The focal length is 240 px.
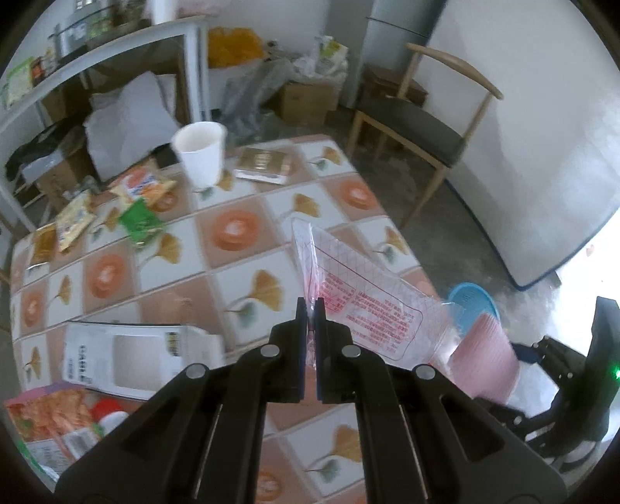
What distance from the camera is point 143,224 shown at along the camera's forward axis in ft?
0.833

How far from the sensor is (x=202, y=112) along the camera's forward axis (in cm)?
107.4

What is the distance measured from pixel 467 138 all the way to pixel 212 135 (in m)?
0.964

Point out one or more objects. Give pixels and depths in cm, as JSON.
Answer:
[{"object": "white cardboard carton", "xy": [132, 353], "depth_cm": 16.9}, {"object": "tiled ginkgo-pattern tabletop", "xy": [240, 232], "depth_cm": 29.7}]

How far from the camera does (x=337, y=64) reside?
1196mm

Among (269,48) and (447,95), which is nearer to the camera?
(447,95)

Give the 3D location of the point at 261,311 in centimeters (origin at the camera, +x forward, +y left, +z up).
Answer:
(24.5, 5.3, -6.9)

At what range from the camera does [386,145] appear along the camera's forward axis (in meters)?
1.333

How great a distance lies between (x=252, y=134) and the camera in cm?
95.6

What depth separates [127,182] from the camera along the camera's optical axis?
0.947 ft

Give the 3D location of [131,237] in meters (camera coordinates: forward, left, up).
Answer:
(0.244, 0.233, 0.013)

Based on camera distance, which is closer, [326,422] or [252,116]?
[326,422]

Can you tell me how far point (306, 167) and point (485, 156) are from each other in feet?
3.714

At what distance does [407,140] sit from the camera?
2.232ft

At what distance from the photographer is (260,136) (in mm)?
980

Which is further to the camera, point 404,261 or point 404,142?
point 404,142

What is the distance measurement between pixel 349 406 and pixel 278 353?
0.183m

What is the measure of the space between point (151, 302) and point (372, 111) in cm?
83.2
